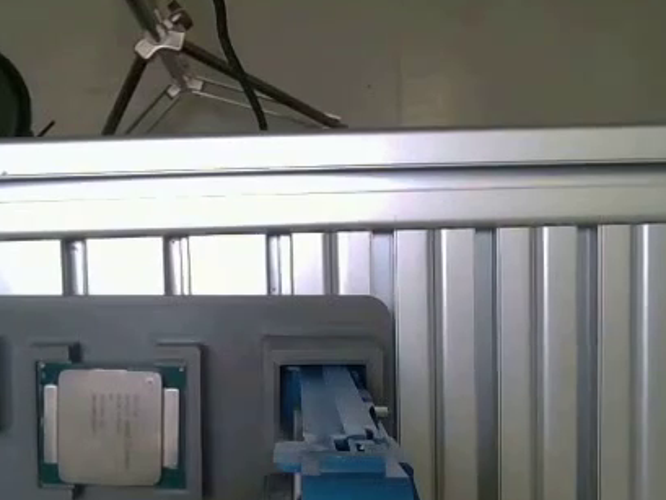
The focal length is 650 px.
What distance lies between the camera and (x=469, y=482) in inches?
9.93

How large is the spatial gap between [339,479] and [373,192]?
6.02 inches

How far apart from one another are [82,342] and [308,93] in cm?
89.0

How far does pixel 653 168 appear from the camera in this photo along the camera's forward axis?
273 millimetres

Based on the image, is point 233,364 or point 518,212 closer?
point 233,364

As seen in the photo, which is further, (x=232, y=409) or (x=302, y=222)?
(x=302, y=222)

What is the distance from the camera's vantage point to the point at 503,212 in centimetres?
26.3

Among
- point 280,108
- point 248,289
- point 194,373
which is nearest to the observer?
point 194,373

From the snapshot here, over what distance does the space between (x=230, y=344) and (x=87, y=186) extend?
0.276ft

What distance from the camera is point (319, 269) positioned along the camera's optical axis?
254 mm

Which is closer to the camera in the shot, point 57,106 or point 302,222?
point 302,222

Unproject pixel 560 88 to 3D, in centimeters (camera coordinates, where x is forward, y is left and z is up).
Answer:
(112.1, -37.6, 26.5)

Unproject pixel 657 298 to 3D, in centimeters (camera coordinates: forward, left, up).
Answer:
(26.7, -12.9, -2.0)

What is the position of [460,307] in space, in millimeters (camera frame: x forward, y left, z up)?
(258, -50, -23)

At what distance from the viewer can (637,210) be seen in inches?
10.59

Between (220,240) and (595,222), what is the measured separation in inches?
5.88

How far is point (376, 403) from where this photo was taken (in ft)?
0.784

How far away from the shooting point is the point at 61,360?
22.6 cm

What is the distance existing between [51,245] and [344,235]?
11.5cm

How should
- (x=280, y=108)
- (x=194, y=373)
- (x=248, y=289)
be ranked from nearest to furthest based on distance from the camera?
(x=194, y=373) → (x=248, y=289) → (x=280, y=108)

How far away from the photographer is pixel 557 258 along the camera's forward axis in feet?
0.867

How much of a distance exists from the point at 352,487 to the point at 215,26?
3.436 ft

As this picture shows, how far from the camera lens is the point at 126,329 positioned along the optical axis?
0.237 m
